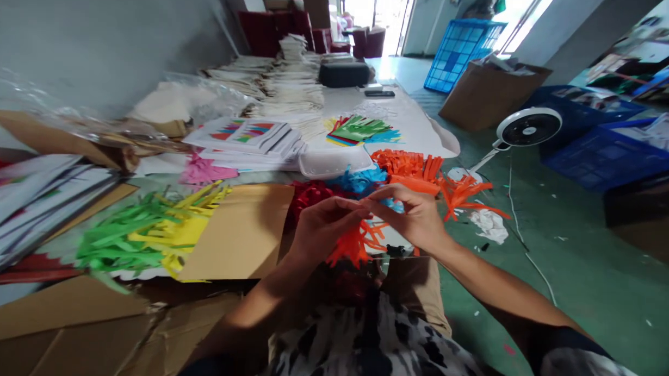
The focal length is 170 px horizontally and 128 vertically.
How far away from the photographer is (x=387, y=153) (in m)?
0.556

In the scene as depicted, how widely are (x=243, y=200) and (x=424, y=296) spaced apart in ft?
1.932

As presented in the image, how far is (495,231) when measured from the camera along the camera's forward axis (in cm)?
35.7

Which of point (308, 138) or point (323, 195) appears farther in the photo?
point (308, 138)

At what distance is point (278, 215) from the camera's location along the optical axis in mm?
399

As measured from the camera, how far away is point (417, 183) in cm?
40.6

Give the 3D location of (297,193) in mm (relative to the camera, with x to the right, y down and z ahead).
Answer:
(-93, 20, 448)

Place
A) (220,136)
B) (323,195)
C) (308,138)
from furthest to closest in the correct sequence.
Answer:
(308,138) > (220,136) > (323,195)

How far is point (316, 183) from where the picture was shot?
1.537 ft

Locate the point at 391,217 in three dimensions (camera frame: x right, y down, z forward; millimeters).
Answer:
(71, 49, 205)

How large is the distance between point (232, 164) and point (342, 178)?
13.38 inches

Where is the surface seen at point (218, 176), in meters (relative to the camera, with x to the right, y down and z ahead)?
(-0.340, -0.043, 0.542)

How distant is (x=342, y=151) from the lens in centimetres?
53.1

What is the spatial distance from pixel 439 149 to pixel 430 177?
0.599ft

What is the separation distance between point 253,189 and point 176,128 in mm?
504

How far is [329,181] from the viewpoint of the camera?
0.461 metres

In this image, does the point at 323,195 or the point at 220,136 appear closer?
the point at 323,195

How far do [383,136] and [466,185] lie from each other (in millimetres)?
373

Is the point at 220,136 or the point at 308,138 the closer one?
the point at 220,136

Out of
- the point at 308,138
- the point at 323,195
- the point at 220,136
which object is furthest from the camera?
the point at 308,138

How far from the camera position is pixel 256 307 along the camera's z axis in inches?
9.11

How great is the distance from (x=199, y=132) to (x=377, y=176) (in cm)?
52.8

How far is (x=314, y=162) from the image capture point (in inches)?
19.82
